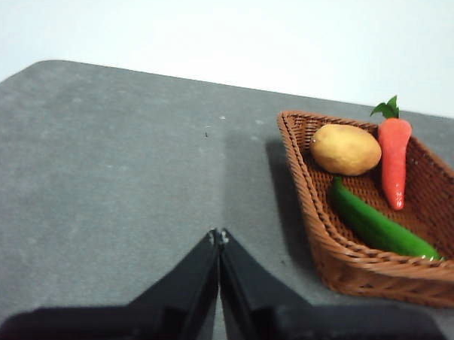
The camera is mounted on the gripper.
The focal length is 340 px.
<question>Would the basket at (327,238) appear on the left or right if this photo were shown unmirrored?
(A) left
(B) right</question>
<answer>(B)</answer>
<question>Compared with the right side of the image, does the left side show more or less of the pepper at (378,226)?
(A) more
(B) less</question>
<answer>(B)</answer>
